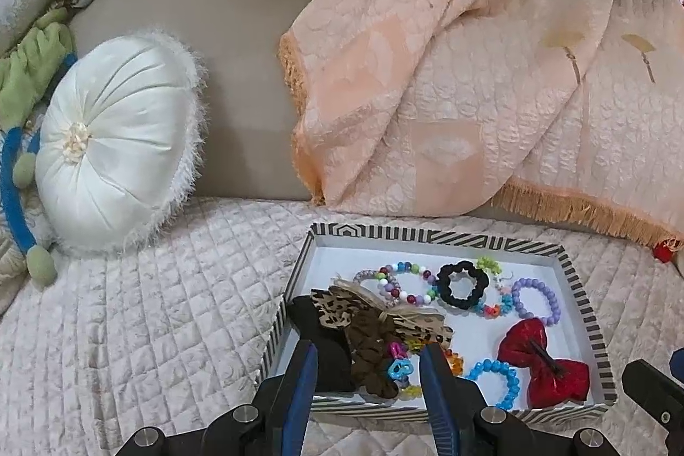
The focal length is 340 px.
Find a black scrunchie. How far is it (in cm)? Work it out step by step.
Pixel: (445, 286)
Edges: (438, 272), (482, 295)
Apparent span = sqrt((482 - 438)^2 + (295 - 272)^2) = 50 px
Physical span: about 5.6 cm
Distance = focal length * physical span / apparent span = 340 * 5.6 / 50 = 38.1 cm
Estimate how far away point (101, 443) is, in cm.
22.2
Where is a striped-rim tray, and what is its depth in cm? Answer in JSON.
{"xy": [442, 236], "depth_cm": 40.6}
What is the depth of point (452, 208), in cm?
46.9
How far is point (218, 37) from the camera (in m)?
0.406
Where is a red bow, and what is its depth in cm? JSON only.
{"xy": [541, 362], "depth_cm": 28.9}
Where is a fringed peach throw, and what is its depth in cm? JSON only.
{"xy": [453, 104], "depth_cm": 40.2}
